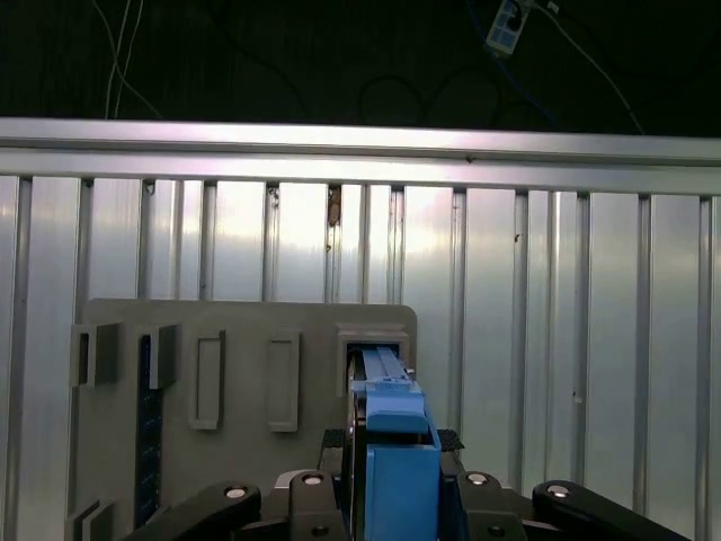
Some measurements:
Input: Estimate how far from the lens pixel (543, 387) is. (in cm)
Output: Pixel (543, 387) has a depth from the camera of 28.3 cm.
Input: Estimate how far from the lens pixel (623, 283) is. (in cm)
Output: Pixel (623, 283) has a depth from the camera of 28.4 cm.
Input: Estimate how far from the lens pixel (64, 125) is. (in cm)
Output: Pixel (64, 125) has a depth from the camera of 28.4 cm.
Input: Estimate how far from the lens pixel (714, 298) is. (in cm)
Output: Pixel (714, 298) has a depth from the camera of 28.4 cm.
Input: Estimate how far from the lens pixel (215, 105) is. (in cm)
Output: Pixel (215, 105) has a depth from the camera of 112.5 cm.
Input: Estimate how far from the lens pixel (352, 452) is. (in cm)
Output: Pixel (352, 452) has a depth from the camera of 14.0 cm.
